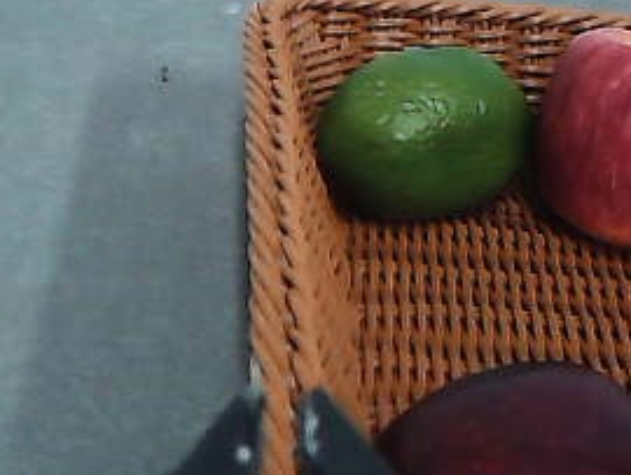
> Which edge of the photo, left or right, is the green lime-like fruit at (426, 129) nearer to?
Right.
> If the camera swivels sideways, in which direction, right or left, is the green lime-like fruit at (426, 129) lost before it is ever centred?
Left.
